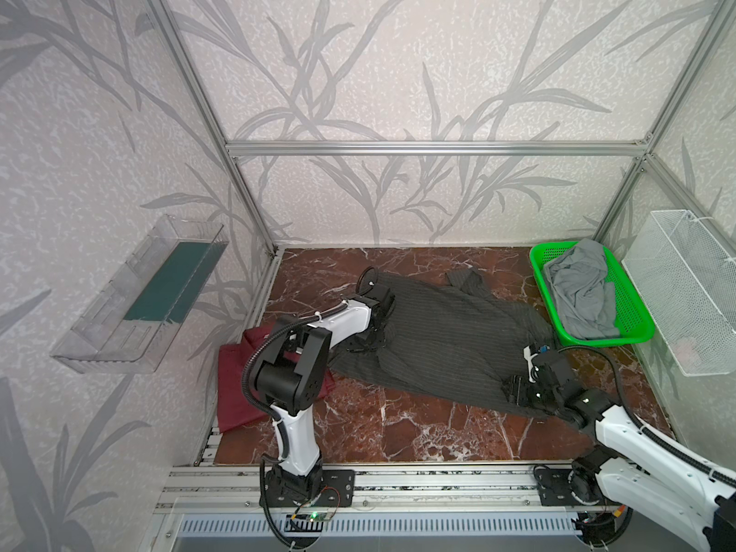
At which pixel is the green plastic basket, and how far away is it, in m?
(635, 323), 0.971 m
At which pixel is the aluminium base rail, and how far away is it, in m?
(178, 488), 0.771 m
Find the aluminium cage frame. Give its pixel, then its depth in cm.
(233, 151), 96.4 cm
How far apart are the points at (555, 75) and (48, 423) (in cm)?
121.9
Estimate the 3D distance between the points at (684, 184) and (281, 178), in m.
1.135
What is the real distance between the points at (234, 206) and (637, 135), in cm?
121.5
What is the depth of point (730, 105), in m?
0.745
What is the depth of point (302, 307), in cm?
108.4
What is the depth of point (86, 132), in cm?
58.5
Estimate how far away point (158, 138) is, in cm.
75.4
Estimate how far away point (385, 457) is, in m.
0.805
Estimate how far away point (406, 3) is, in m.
0.738
